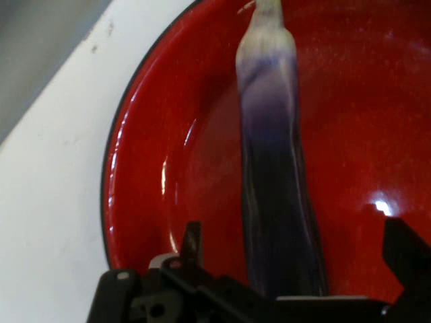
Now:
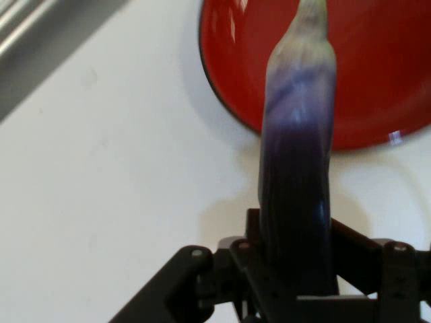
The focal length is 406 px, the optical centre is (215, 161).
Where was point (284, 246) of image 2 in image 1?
moved
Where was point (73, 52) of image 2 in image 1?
out of view
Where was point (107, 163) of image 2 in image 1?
out of view
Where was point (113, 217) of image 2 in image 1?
out of view
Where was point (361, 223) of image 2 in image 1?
out of view
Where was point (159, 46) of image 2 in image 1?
[67, 220]
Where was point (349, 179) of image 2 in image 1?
out of view
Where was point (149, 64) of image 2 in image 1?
[56, 253]
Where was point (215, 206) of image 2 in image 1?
out of view
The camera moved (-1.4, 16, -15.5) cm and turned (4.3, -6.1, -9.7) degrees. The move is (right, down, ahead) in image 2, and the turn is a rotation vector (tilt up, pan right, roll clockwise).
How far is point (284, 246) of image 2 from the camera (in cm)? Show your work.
In image 1: it moved, so can't triangulate
Estimated depth ≈ 14.6 cm
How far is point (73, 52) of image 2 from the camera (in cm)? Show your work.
In image 1: out of view, so can't triangulate
Estimated depth ≈ 45.0 cm
